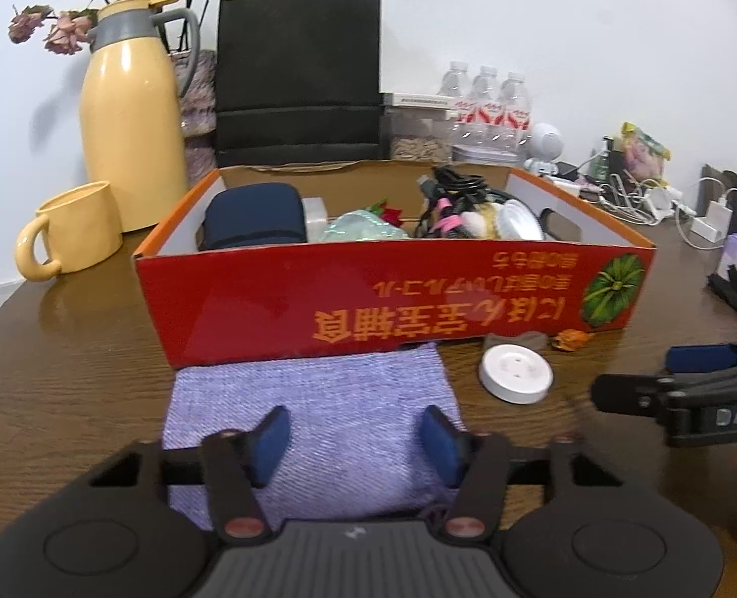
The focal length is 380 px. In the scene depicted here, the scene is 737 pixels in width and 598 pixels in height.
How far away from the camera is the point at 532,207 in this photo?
14.09 inches

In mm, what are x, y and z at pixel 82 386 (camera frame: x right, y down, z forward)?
(-174, 50, 175)

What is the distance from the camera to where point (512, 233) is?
24.9cm

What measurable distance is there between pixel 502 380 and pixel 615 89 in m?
0.881

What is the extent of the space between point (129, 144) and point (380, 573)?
46.7 cm

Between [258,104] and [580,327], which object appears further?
[258,104]

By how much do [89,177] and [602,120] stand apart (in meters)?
0.987

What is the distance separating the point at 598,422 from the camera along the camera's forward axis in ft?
0.550

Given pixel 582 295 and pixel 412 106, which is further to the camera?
pixel 412 106

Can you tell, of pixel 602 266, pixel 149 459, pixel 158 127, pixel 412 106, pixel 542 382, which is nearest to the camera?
pixel 149 459

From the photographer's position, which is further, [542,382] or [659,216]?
[659,216]

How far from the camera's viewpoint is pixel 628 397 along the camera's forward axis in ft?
0.465

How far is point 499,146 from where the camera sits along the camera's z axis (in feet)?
2.128

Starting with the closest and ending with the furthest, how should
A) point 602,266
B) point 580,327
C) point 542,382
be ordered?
point 542,382 → point 602,266 → point 580,327

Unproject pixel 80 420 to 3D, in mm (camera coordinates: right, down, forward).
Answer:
(-159, 64, 153)

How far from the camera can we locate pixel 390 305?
191mm

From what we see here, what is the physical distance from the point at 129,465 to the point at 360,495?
8.9 centimetres

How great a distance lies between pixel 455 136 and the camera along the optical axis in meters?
0.627

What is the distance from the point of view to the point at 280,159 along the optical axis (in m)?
0.543

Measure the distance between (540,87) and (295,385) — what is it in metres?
0.780

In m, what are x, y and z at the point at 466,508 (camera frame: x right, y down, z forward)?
(0.019, 0.040, 0.063)

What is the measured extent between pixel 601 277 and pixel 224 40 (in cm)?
57.2

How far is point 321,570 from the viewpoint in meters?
0.045
